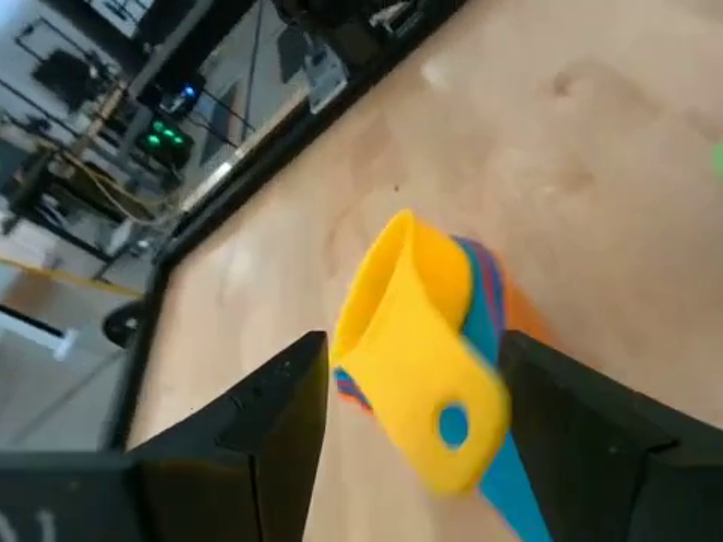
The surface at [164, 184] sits 436.0 cm from the camera.
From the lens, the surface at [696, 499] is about 4.9 cm away.
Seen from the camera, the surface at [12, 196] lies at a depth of 350.2 cm.
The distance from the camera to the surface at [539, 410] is 8.3 cm.
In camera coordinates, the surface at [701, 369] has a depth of 17.1 cm.
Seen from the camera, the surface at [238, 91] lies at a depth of 432.0 cm.
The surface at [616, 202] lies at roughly 23.2 cm from the camera.
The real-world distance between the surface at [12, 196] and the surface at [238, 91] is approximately 195.2 cm.
